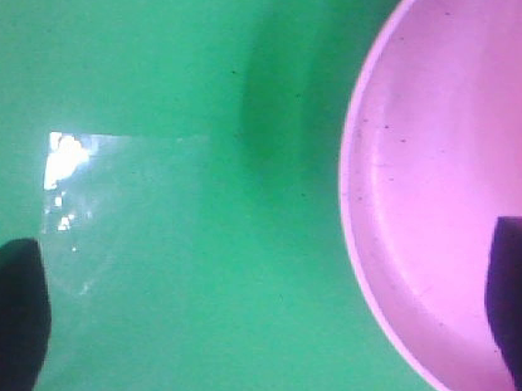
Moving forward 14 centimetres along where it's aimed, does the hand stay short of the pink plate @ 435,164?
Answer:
nope
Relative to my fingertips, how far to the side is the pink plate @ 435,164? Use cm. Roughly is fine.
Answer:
7 centimetres to the right
